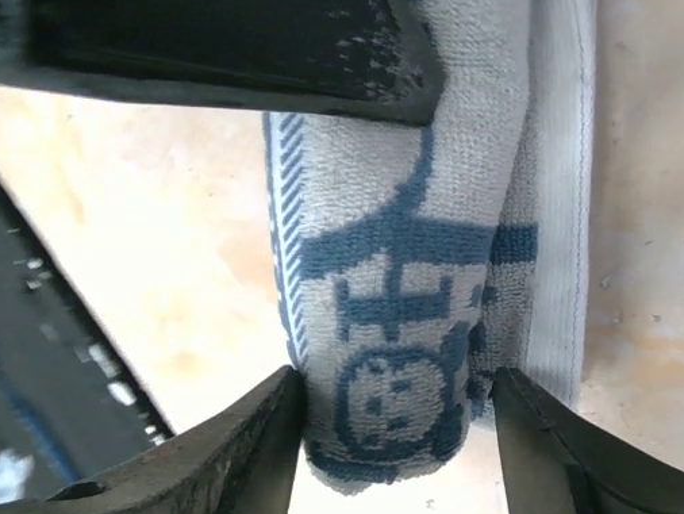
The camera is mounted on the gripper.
The printed roll @ (x=406, y=307) has a depth from the camera of 12.6 cm.
